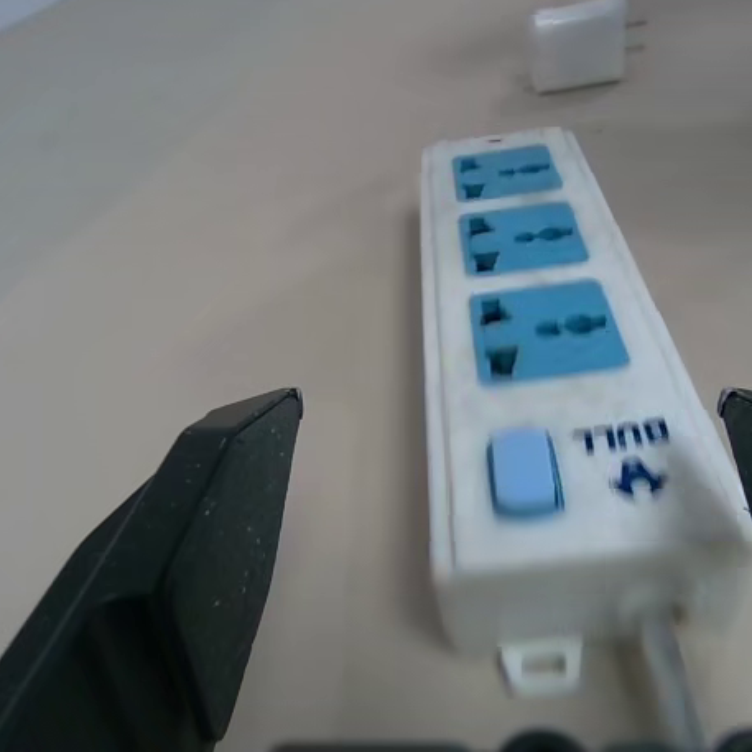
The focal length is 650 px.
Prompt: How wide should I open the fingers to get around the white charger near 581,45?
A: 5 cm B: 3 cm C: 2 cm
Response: A

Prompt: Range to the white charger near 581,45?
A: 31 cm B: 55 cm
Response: A

